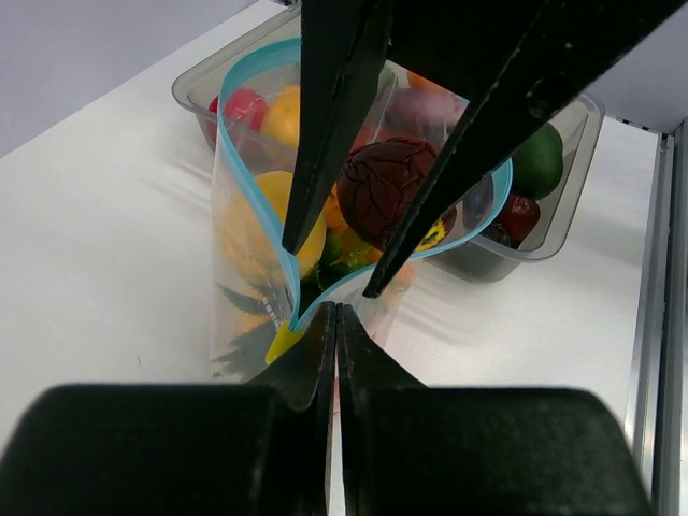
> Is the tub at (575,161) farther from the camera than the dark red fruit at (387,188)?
yes
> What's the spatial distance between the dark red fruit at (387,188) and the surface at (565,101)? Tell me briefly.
13.8 centimetres or so.
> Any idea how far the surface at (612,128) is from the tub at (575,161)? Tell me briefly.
~26.7 centimetres
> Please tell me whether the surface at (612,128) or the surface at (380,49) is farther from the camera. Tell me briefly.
That would be the surface at (612,128).
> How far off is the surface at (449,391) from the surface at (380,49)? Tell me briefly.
11.6 centimetres or so.
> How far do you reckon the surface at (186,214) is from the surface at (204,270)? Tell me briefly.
Close to 8.0 centimetres.
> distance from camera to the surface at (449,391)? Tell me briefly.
The surface at (449,391) sits about 3.4 centimetres away.
